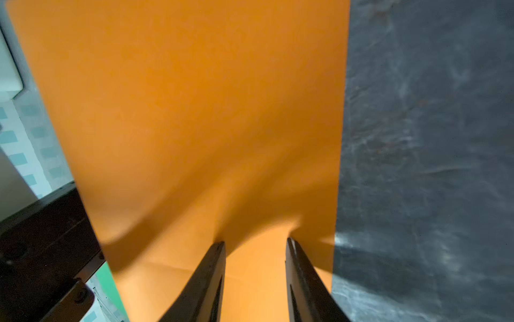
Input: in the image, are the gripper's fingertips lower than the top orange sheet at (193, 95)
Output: yes
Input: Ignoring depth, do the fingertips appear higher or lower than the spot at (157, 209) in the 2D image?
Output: lower
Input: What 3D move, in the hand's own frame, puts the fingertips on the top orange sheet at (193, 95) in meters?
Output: 0.024m to the left, then 0.076m up, then 0.011m forward
